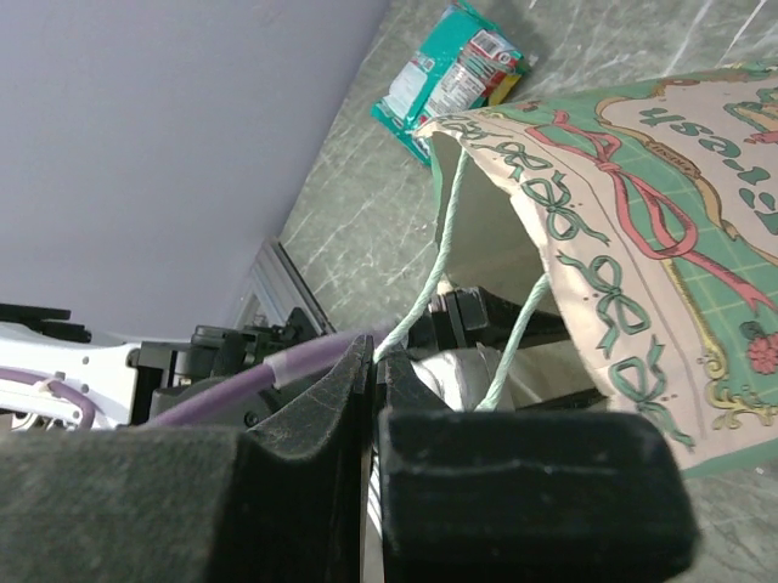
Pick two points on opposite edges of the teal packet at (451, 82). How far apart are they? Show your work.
True span ≈ 15.6 cm
Edge pixels: (403, 141), (498, 27)
Span in the image = √((498 − 403)² + (141 − 27)²) = 148 px
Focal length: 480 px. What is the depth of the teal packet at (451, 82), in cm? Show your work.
Distance from the camera = focal length × true span ÷ span in the image = 480 × 15.6 ÷ 148 = 50.6 cm
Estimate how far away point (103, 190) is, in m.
0.710
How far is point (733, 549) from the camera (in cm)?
33.0
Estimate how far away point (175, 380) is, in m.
0.288
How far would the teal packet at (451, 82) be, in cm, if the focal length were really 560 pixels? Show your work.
Distance from the camera = focal length × true span ÷ span in the image = 560 × 15.6 ÷ 148 = 59.0 cm
